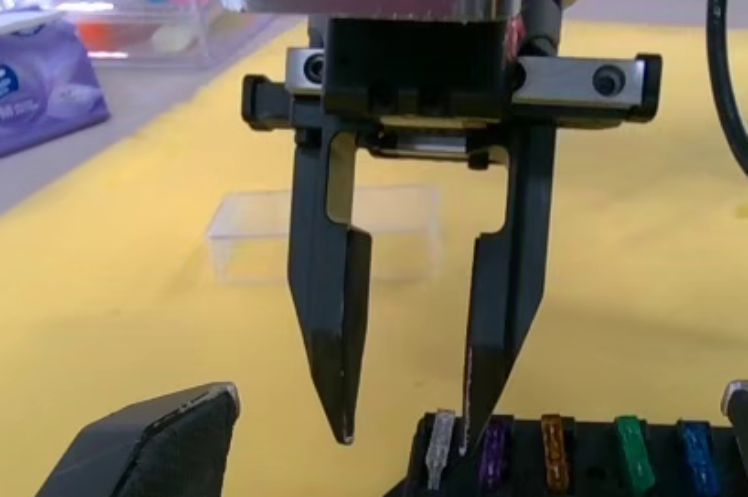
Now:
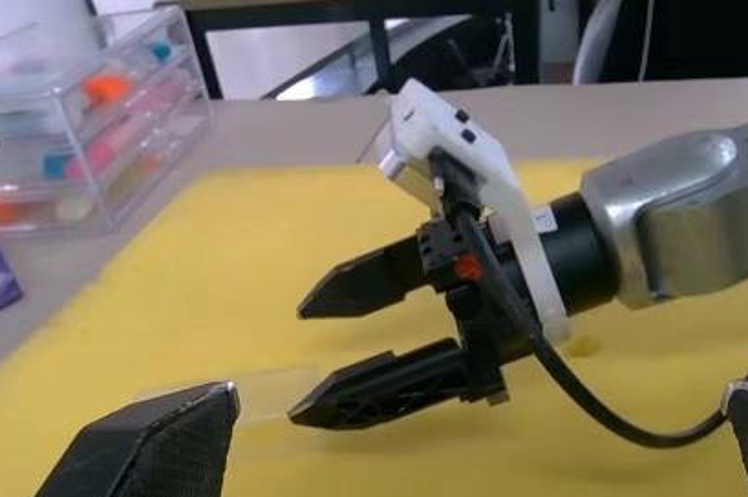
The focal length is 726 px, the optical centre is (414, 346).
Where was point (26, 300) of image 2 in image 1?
[113, 121]
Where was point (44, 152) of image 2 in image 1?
out of view
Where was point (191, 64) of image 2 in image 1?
out of view
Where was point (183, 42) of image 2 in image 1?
out of view
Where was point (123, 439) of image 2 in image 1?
on the gripper
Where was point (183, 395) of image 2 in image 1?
on the gripper
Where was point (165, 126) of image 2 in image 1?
out of view
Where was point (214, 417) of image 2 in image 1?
on the gripper
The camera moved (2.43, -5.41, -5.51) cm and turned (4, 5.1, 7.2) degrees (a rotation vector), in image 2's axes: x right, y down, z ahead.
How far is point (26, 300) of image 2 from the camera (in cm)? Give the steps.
Same point in image 1: (113, 121)
Lens distortion: small
Corrected for the turn = (113, 121) rotated by (-4, -5.1, -7.2) degrees = (17, 211)
Disparity in y = 211 − 300 = -89 px
Pixels from centre = 211 − 346 = -135 px
Depth = (focal length × move down − pixels from centre × move ahead) / disparity = (726 × (-5.41) − (-135) × (-5.51)) / (-89) = (-3927.66 − 743.85) / (-89) = -4671.51 / (-89) = 52.5 cm
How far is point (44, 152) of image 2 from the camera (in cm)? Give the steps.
Same point in image 1: out of view, so can't triangulate
Depth ≈ 56.4 cm
